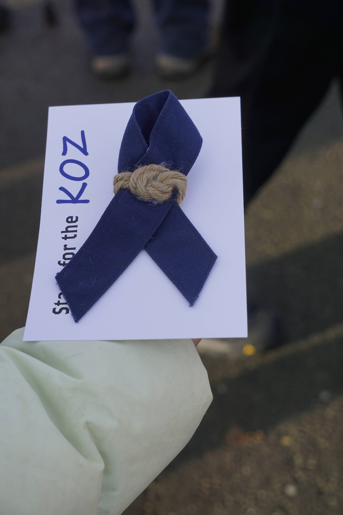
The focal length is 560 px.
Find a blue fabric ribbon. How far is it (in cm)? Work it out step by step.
Position in the image: (143, 217)
Endpoints: (77, 321), (177, 100)
Size in the image = √((177 − 77)² + (321 − 100)²) = 243 px
Actual size ≈ 11.0 cm
Distance from the camera = focal length × actual size ÷ size in the image = 560 × 11.0 ÷ 243 = 25.3 cm
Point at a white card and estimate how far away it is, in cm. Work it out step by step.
Position in the image: (143, 276)
Endpoints: (130, 338), (182, 101)
Size in the image = √((182 − 130)² + (338 − 101)²) = 243 px
Actual size ≈ 11.2 cm
Distance from the camera = focal length × actual size ÷ size in the image = 560 × 11.2 ÷ 243 = 25.8 cm
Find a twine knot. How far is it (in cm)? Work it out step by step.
Position in the image: (152, 183)
Endpoints: (113, 179), (186, 185)
Size in the image = √((186 − 113)² + (185 − 179)²) = 73 px
Actual size ≈ 3.3 cm
Distance from the camera = focal length × actual size ÷ size in the image = 560 × 3.3 ÷ 73 = 25.3 cm
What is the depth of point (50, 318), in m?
0.249
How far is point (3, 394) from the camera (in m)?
0.228
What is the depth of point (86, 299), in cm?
24.7
